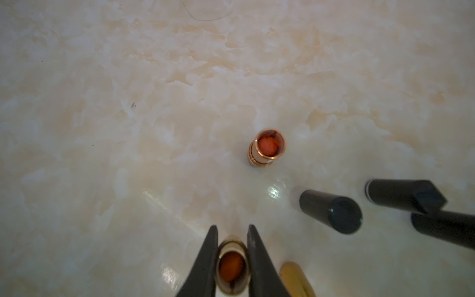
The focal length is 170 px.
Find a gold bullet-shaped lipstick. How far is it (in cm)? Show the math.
Pixel: (268, 145)
Edges: (256, 136), (274, 159)
Size in the image = √((274 − 256)² + (159 − 136)²) = 29 px
Actual size ≈ 1.5 cm
Distance from the camera = focal length × actual size ÷ size in the image = 170 × 1.5 ÷ 29 = 8.8 cm
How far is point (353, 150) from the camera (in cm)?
14.7
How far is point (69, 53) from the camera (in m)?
0.175
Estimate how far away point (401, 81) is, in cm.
15.7
